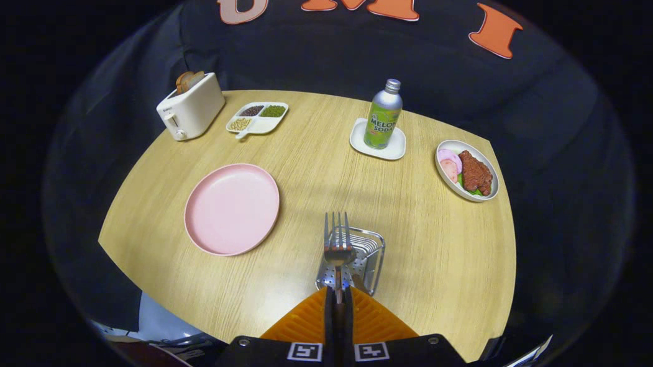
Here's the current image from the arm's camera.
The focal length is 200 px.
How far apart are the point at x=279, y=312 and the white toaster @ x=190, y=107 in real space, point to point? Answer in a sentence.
My estimate is 560mm.
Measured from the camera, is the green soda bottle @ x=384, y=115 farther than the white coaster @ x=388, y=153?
no
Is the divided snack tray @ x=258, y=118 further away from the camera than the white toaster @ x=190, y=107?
yes
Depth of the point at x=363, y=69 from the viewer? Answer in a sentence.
I'd say 568mm.
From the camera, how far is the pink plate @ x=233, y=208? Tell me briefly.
Around 359mm.
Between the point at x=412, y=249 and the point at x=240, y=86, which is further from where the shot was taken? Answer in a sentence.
The point at x=240, y=86, it's more distant.
